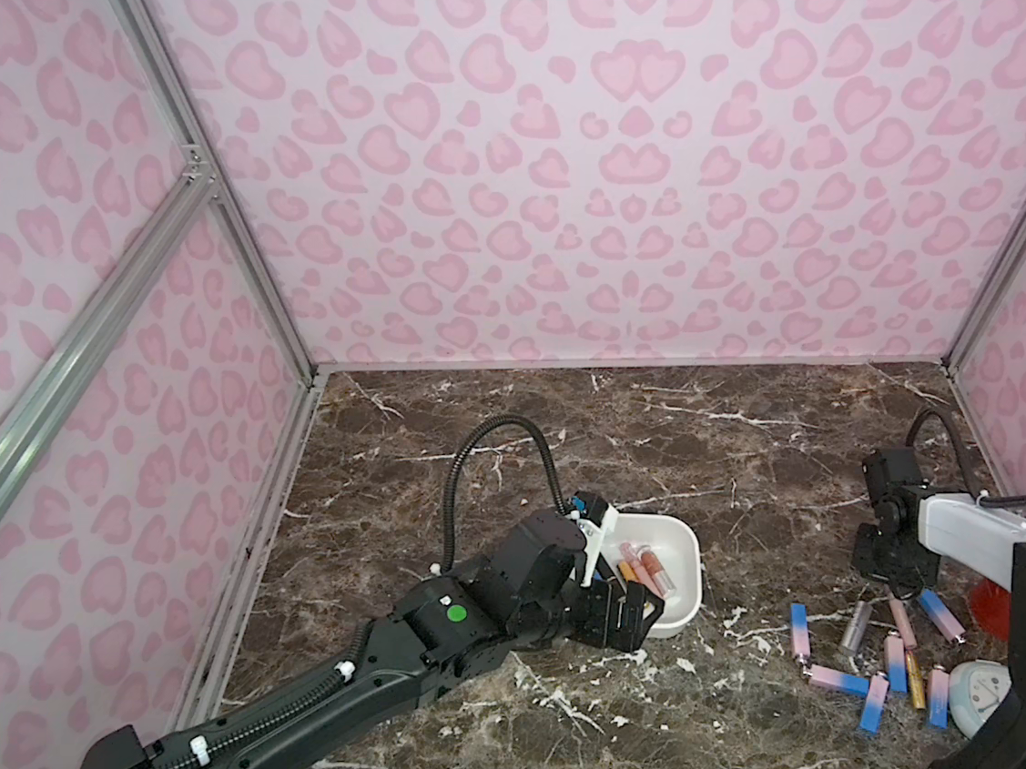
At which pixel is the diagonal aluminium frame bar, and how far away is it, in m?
(64, 369), 0.688 m
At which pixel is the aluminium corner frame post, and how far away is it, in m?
(168, 72), 0.850 m
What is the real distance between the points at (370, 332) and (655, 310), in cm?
51.2
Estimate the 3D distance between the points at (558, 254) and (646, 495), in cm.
41.5
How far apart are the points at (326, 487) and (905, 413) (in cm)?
97.0
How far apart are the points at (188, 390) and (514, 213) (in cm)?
53.3
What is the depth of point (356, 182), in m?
1.01
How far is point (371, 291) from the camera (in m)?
1.15
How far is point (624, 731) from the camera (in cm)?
84.0
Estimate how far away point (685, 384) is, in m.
1.21
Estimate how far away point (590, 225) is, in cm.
107.0
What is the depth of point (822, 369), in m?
1.23
